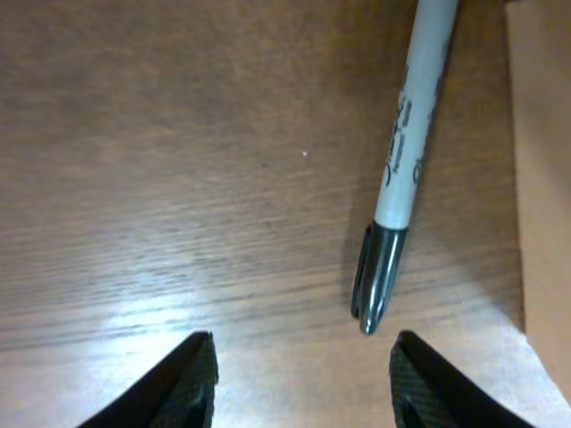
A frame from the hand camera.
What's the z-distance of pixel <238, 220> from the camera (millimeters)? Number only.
151
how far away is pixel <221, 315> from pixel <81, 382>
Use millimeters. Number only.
89
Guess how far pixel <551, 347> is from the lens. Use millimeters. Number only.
149
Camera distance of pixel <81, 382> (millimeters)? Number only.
199
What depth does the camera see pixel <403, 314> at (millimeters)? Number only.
161
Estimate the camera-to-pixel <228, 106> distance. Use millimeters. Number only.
133
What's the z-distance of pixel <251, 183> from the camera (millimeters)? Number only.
144
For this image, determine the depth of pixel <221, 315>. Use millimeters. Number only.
172
